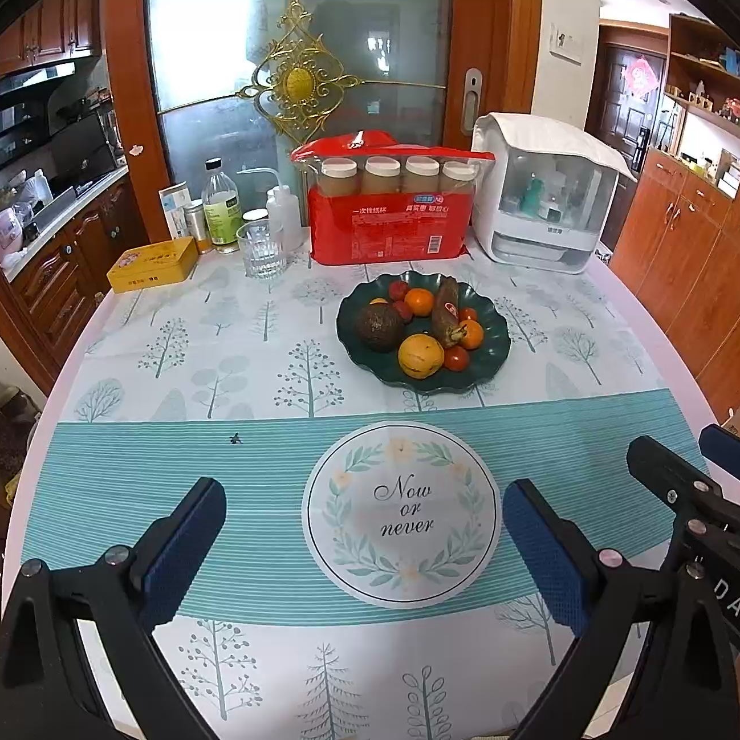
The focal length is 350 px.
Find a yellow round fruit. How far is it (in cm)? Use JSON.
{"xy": [420, 355], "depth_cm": 40.2}
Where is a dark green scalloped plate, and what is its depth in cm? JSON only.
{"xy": [487, 360], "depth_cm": 44.0}
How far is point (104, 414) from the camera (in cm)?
39.7
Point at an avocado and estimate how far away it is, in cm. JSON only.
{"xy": [379, 324], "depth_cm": 42.4}
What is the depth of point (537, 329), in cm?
50.6
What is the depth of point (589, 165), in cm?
43.8
